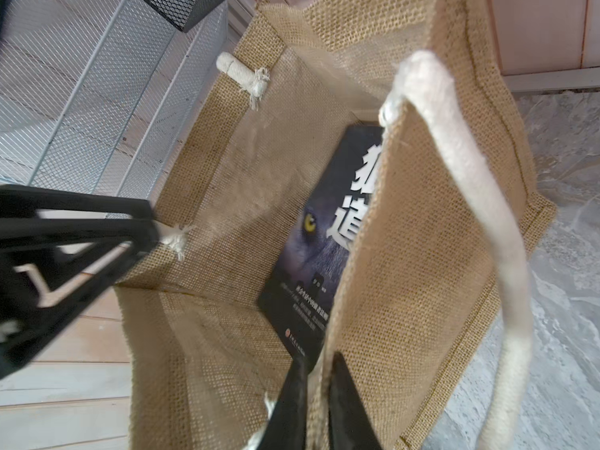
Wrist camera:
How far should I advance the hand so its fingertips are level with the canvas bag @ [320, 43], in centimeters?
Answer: 14
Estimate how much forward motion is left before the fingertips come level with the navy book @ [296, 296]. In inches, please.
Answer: 5
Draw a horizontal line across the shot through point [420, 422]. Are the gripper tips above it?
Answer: yep
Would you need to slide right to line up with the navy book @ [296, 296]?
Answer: nope
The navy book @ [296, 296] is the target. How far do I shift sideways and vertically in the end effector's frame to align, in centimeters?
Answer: left by 2; down by 8
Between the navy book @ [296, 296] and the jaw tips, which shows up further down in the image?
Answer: the jaw tips
